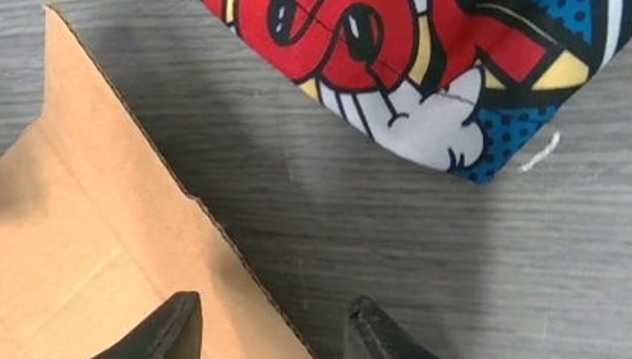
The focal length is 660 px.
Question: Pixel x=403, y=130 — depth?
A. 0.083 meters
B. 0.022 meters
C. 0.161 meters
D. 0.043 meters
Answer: C. 0.161 meters

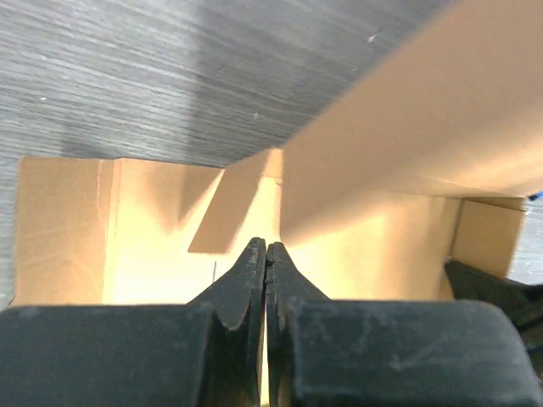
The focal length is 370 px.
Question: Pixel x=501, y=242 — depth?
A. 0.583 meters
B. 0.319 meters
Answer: B. 0.319 meters

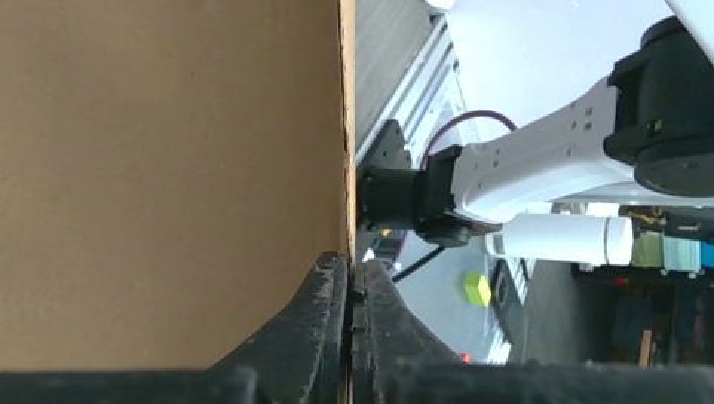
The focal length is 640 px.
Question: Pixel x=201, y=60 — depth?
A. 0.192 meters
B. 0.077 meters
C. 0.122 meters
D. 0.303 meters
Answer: A. 0.192 meters

